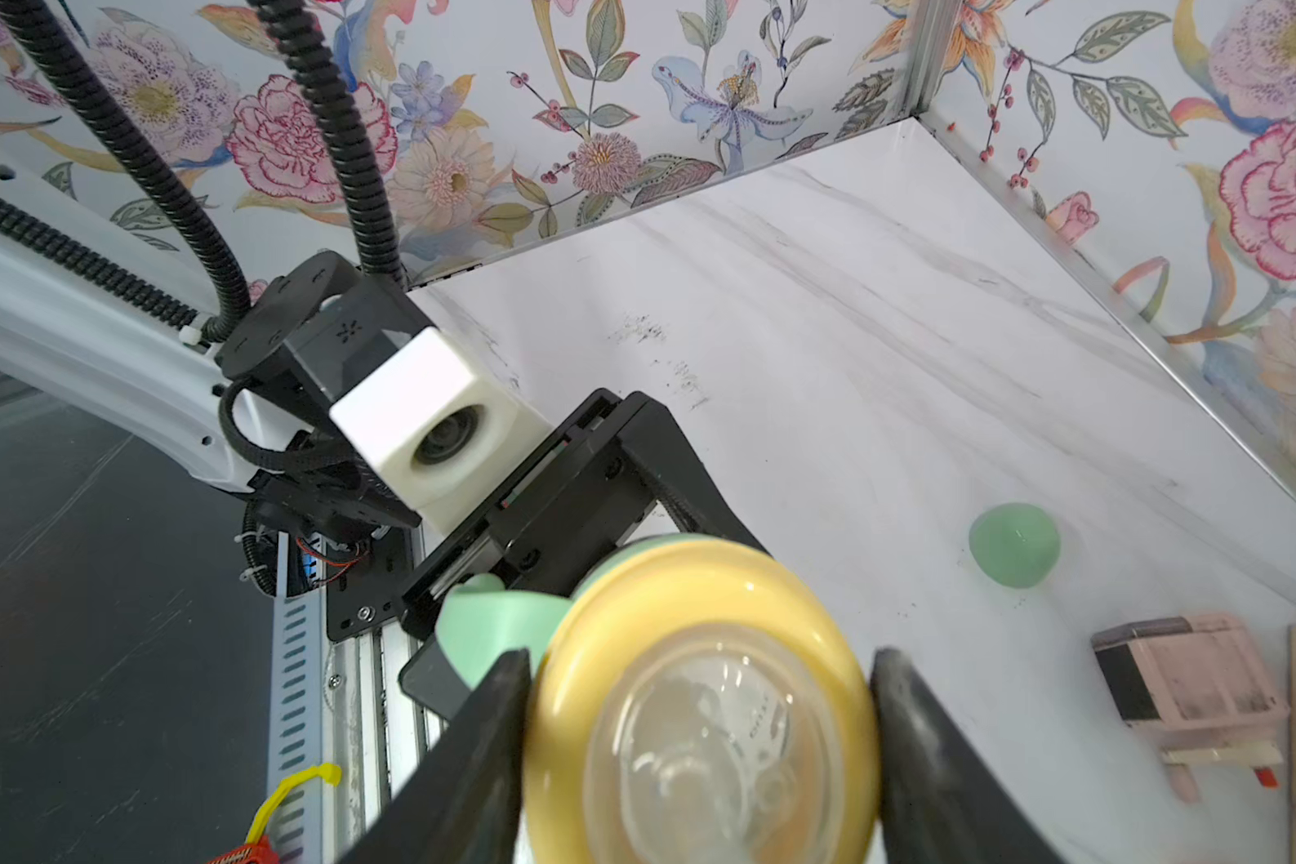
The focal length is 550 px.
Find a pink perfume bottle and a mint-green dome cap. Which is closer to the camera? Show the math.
Pink perfume bottle: pixel (1187, 688), depth ≈ 34.8 cm
Mint-green dome cap: pixel (1013, 544), depth ≈ 41.6 cm
Compare the depths: 34.8 < 41.6
Closer to the camera: pink perfume bottle
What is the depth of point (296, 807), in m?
0.397
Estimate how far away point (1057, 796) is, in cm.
37.0
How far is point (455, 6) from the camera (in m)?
0.524
